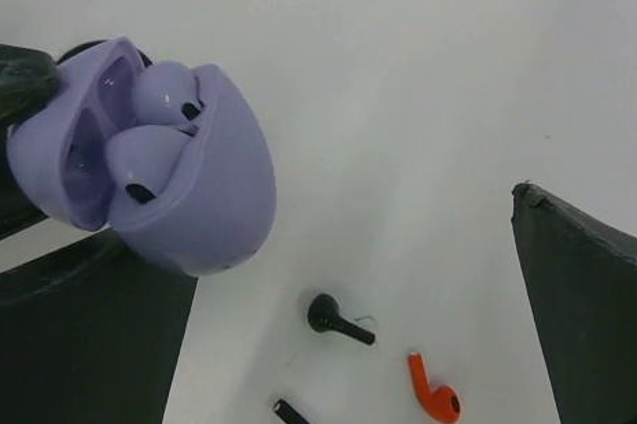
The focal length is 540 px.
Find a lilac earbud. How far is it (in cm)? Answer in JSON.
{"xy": [142, 155], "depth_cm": 8.8}
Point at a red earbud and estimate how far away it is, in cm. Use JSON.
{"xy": [441, 405], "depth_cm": 22.7}
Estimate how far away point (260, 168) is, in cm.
10.3
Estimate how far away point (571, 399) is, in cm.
10.9
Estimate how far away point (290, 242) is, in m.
0.253
